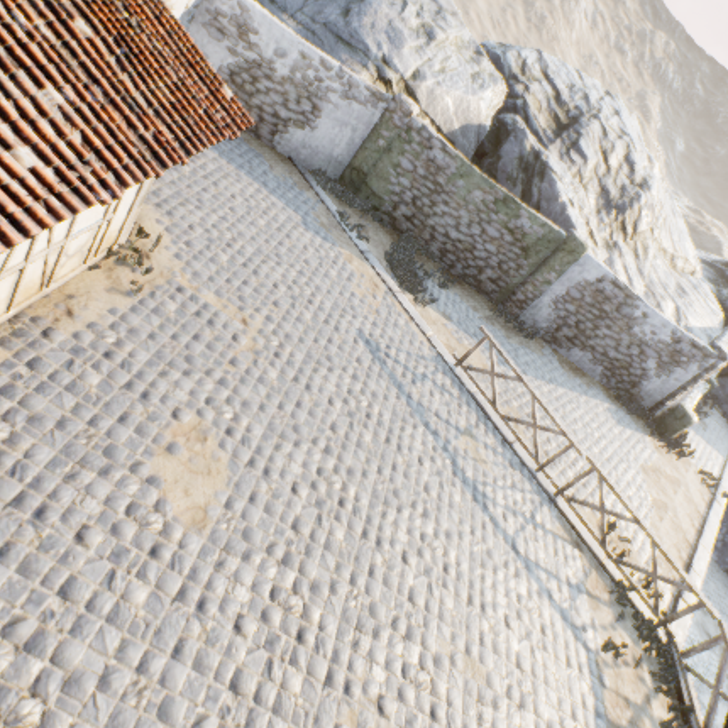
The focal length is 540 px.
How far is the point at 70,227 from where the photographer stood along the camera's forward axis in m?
7.04

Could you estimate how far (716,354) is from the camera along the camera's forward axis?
16.3 meters

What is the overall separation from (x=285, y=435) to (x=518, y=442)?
19.8ft

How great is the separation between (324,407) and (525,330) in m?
9.36

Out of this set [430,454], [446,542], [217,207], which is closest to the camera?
[446,542]

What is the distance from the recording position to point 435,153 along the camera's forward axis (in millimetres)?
14545

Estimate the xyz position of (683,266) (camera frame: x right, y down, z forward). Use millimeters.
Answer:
(16720, -5136, 27241)

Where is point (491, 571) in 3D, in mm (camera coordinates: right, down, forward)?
(2156, 3400, 9443)

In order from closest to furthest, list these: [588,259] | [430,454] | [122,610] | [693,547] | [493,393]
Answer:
[122,610]
[430,454]
[493,393]
[693,547]
[588,259]

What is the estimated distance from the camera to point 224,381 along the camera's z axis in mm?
8677

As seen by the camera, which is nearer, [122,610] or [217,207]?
[122,610]

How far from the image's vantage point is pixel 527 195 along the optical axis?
17.1m

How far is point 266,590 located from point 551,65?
2487 centimetres

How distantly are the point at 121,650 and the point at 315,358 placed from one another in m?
5.54

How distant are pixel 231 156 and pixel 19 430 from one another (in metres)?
9.10

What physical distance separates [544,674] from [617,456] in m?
7.79

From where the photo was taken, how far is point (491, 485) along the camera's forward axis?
1093 centimetres

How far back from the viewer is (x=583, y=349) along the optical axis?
674 inches

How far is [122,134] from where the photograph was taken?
5.54 metres

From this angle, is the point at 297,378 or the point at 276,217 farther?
the point at 276,217

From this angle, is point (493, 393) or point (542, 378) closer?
point (493, 393)

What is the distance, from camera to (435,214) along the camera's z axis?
15556 millimetres

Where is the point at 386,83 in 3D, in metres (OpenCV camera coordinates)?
(0.67, -8.14, 14.83)
